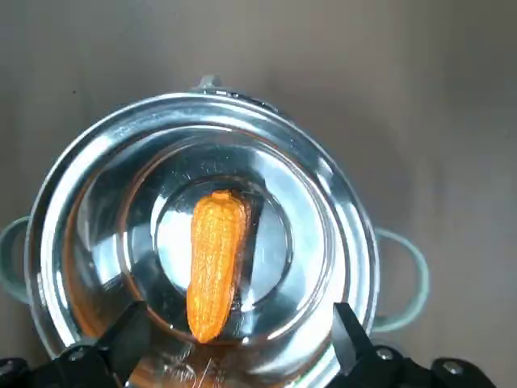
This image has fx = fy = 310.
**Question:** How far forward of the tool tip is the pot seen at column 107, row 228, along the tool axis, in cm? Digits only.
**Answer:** 12.2

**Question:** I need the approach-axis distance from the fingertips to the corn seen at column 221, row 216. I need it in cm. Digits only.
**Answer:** 9.6

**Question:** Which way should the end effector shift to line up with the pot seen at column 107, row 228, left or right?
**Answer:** left

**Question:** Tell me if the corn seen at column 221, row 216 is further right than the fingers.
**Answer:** No.

